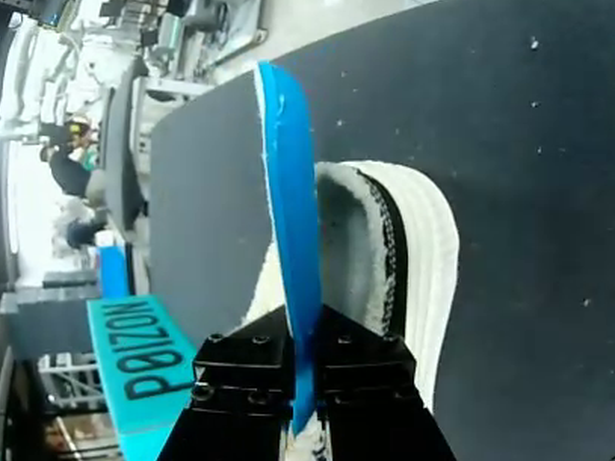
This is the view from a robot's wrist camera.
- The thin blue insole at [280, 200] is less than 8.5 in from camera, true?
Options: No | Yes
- Yes
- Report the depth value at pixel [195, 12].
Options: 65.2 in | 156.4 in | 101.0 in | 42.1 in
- 65.2 in
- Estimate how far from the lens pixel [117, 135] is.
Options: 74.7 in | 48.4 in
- 48.4 in
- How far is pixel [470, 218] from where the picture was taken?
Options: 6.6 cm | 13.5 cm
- 13.5 cm
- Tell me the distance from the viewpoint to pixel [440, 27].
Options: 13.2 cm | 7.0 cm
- 13.2 cm
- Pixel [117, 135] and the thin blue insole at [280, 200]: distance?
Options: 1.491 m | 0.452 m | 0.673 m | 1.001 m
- 1.491 m
